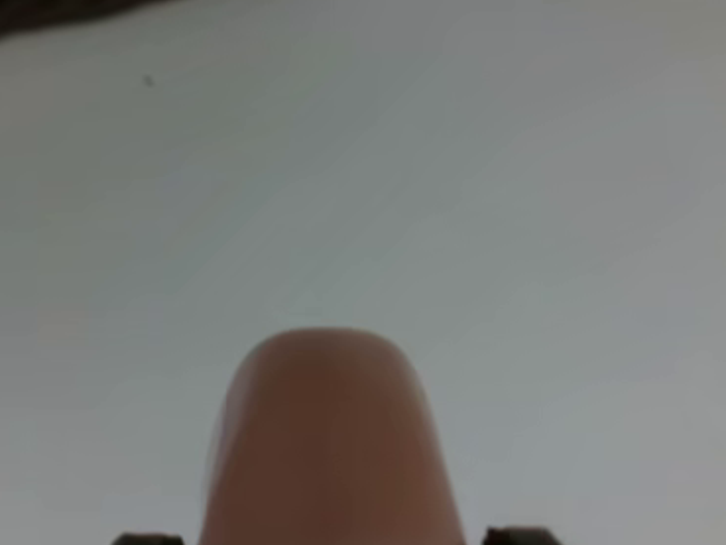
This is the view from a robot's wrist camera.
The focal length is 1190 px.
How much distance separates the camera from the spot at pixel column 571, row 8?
~0.309 metres
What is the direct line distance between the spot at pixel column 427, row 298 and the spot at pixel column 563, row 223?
~0.041 metres
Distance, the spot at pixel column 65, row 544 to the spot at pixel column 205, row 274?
~0.073 metres
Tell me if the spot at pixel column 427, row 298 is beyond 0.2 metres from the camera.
Yes
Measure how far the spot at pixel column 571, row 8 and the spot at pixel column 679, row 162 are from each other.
~0.049 metres
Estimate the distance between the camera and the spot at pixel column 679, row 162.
~0.318 metres
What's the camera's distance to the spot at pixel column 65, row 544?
~0.284 metres
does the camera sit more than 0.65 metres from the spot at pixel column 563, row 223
No
